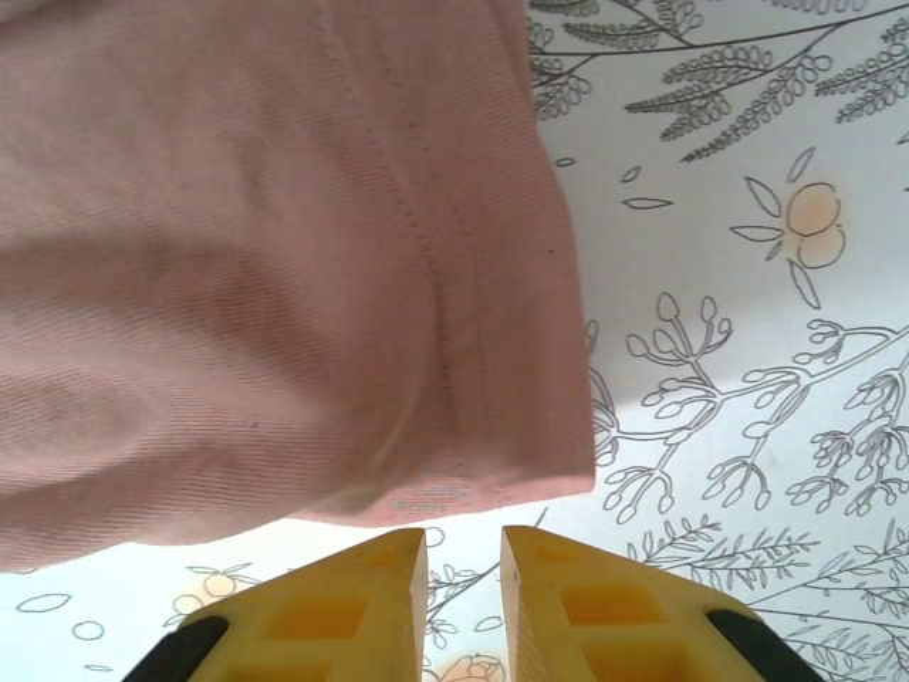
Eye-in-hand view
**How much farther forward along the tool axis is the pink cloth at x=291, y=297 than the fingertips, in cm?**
Approx. 2.2 centimetres.

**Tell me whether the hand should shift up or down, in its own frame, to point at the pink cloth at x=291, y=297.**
Up.

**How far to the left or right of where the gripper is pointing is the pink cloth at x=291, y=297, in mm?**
30 millimetres left.

